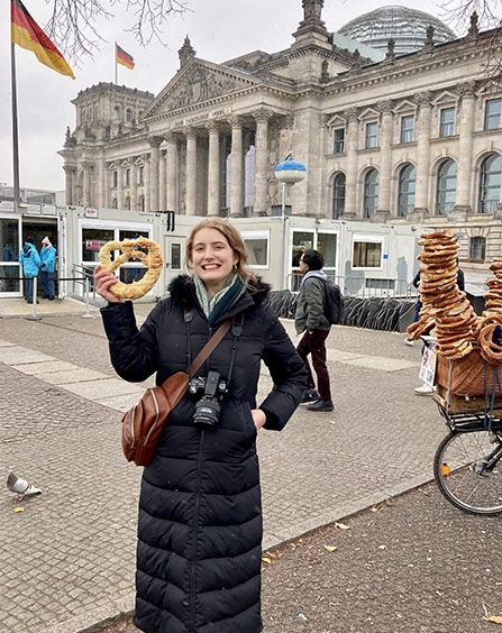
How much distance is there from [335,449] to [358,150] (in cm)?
5710

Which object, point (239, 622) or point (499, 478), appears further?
point (499, 478)

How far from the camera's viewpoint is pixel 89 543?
402cm

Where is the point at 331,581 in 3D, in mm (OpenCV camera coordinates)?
(487, 1599, 3669)

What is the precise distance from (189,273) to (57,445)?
409 centimetres

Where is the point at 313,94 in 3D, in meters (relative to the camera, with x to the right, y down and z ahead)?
(6.28, -22.16, 61.49)

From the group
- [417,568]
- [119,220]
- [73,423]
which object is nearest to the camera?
[417,568]

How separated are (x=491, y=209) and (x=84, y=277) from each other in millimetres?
40312

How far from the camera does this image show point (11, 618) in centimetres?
316

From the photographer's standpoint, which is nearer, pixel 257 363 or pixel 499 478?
pixel 257 363

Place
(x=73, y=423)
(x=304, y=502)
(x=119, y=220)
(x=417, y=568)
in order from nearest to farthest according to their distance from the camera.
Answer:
1. (x=417, y=568)
2. (x=304, y=502)
3. (x=73, y=423)
4. (x=119, y=220)

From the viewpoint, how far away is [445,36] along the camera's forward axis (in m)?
74.2

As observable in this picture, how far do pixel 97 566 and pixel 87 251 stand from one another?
1885cm

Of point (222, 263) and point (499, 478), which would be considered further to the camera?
point (499, 478)

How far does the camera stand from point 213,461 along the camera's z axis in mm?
2368

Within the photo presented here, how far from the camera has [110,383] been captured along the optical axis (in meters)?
9.29

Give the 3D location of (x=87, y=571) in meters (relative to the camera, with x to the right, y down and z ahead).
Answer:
(-0.99, 1.54, 3.67)

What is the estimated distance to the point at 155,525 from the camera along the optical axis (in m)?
2.38

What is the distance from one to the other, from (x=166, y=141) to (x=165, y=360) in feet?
246

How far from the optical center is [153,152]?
7675 cm

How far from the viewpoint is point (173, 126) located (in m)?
71.9

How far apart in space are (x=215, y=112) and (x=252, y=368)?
2669 inches

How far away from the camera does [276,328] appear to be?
107 inches
